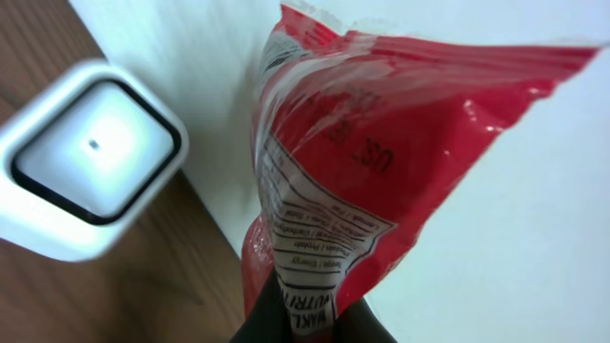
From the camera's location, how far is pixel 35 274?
0.225 meters

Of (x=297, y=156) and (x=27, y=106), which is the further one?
(x=27, y=106)

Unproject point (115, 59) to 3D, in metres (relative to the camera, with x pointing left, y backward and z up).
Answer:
(0.165, -0.272, 0.098)

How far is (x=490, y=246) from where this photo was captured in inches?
8.39

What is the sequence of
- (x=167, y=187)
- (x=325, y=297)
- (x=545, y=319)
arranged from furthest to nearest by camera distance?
(x=167, y=187) > (x=545, y=319) > (x=325, y=297)

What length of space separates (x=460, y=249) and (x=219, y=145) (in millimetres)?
212

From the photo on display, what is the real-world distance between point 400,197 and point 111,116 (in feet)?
0.662

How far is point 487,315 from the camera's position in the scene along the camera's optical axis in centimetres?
25.0

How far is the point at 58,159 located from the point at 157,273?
0.158 m

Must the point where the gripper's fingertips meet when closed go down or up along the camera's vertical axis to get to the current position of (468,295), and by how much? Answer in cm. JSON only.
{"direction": "down", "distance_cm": 6.7}

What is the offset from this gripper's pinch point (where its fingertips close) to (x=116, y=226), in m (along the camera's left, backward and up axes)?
(0.127, -0.116, -0.004)

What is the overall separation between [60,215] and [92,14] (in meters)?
0.171

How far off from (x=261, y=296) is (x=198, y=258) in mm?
296

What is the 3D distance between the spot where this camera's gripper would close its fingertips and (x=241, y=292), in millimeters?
320

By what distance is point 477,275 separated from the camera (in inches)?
9.14

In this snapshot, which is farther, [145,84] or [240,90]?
[145,84]

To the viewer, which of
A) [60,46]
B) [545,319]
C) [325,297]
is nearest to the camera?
[325,297]

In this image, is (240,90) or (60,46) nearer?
(240,90)

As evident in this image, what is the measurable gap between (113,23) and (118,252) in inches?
7.61

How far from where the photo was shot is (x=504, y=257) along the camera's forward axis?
0.213 m

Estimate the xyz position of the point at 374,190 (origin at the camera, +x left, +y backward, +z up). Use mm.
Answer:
(-15, -65, -4)

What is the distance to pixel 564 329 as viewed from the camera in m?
0.224

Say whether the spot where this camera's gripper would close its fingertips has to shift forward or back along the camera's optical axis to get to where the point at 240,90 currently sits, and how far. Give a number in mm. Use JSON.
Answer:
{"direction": "forward", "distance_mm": 133}

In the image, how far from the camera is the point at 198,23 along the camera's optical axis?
211 mm

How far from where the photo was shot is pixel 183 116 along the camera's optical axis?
27.4 cm

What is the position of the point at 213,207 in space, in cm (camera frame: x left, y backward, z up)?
(9.8, -34.2, -4.1)

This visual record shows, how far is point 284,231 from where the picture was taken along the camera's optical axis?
0.239 feet
